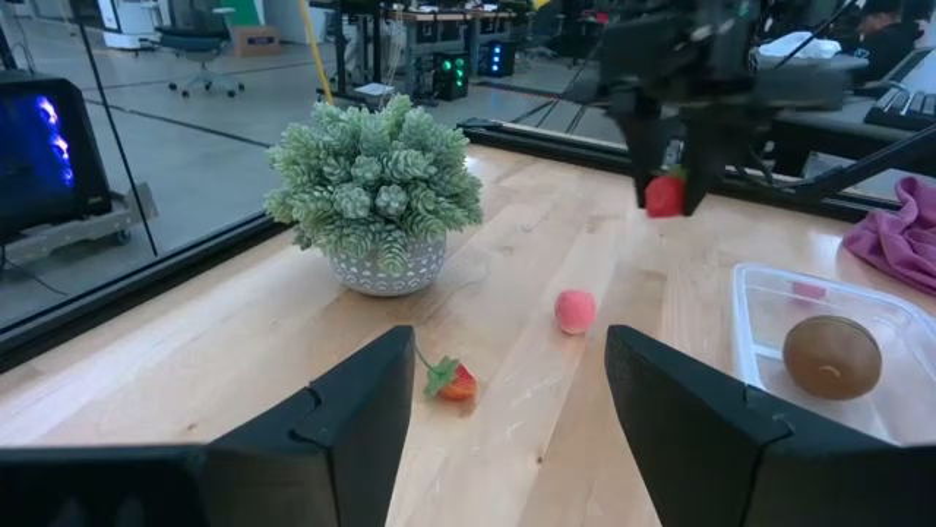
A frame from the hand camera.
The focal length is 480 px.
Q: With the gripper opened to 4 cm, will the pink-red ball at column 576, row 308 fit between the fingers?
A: yes
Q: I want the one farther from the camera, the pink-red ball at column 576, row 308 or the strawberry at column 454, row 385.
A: the pink-red ball
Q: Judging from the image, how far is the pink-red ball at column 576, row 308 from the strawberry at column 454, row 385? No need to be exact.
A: roughly 11 cm
